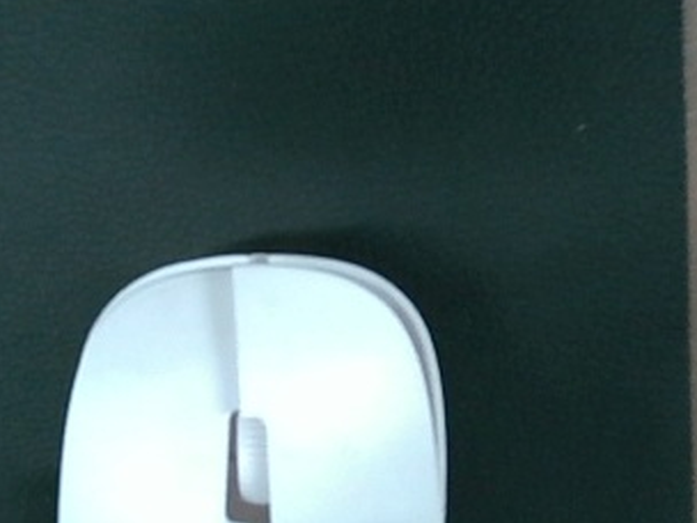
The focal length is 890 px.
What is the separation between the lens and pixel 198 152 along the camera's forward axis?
0.498 ft

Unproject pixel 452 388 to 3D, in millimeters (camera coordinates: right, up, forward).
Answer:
(18, -23, 159)

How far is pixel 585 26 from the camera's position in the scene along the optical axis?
0.151 metres

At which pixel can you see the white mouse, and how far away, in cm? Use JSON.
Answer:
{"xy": [244, 407], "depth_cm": 12.4}

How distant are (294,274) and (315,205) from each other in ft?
0.099

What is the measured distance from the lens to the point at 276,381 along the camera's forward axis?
124 mm

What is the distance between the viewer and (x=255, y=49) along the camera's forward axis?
14.9 centimetres

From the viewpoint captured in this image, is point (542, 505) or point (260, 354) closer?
point (260, 354)

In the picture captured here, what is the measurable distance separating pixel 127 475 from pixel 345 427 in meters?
0.032

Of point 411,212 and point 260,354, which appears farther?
point 411,212

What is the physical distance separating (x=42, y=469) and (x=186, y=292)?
0.193 ft

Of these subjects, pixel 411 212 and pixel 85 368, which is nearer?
pixel 85 368

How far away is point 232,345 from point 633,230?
0.247ft

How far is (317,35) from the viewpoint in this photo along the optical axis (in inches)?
5.88

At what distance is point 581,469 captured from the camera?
16.3cm

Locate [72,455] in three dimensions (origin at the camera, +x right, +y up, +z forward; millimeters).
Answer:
(-40, -28, 125)

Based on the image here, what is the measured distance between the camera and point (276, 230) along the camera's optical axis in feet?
0.505

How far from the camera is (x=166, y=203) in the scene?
0.153 meters
